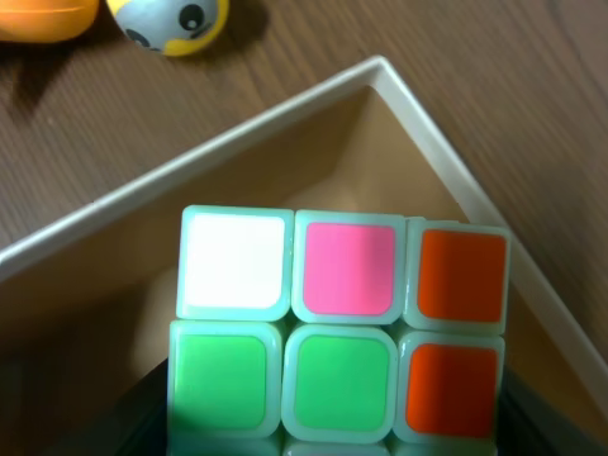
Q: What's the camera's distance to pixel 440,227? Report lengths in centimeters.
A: 6.6 cm
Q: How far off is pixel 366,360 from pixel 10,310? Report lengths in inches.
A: 5.2 in
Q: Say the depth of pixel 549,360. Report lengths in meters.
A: 0.135 m
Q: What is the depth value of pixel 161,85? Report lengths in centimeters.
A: 23.5 cm
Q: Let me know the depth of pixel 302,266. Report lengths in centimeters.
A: 6.6 cm
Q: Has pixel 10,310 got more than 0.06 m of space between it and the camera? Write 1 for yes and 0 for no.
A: 1
